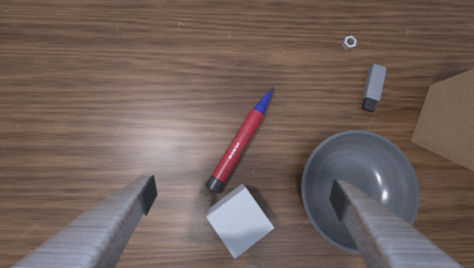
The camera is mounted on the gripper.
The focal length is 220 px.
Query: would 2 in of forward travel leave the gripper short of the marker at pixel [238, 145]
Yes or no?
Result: yes
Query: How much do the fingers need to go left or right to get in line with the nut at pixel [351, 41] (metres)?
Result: 0.122 m to the right
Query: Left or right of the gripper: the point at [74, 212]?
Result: left
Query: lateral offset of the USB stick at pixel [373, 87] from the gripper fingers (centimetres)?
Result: 14.0 cm to the right
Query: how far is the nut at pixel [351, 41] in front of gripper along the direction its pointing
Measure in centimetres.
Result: 17.4 cm
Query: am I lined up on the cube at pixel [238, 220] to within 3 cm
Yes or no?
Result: no
